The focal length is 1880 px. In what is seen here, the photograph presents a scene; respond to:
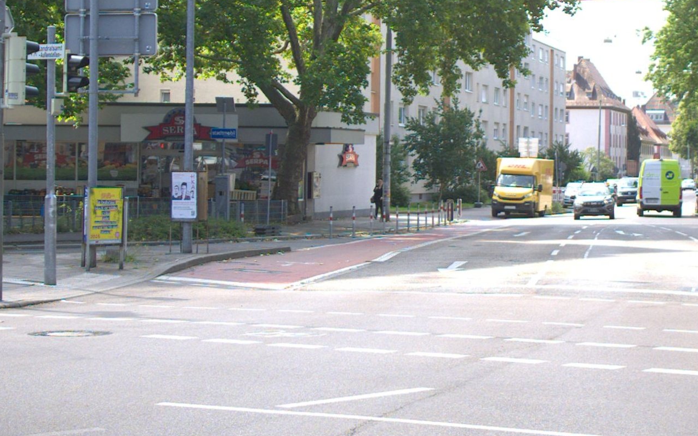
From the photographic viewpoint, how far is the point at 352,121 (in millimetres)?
69848

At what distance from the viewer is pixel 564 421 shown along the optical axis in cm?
1146

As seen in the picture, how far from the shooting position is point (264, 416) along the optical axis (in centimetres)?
1160

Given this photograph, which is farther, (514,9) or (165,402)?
(514,9)

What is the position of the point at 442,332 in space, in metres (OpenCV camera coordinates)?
(0.89, 1.09, 17.96)

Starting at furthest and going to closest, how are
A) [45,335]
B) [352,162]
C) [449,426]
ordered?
[352,162] → [45,335] → [449,426]

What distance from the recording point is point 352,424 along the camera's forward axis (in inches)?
441

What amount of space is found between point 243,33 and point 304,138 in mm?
6702

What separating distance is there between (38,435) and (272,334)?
6952mm

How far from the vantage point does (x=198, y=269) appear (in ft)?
96.2

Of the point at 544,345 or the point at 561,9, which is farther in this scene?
the point at 561,9

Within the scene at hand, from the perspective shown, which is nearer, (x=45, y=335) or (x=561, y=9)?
(x=45, y=335)

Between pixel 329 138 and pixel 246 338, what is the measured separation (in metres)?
56.4

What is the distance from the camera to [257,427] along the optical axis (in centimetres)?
1104

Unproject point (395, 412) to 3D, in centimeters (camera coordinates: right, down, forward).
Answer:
(29, 119, 1165)

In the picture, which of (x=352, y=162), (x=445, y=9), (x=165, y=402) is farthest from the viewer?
(x=352, y=162)

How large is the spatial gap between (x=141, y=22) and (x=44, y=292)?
20.7 feet

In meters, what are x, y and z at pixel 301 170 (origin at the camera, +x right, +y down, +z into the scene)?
(-1.67, -1.67, 66.13)

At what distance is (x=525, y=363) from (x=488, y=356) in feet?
2.06

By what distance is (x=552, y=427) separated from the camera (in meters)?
11.1

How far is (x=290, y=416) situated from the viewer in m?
11.6

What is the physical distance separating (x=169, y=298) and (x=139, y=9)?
666 centimetres

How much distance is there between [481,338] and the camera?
56.7 feet
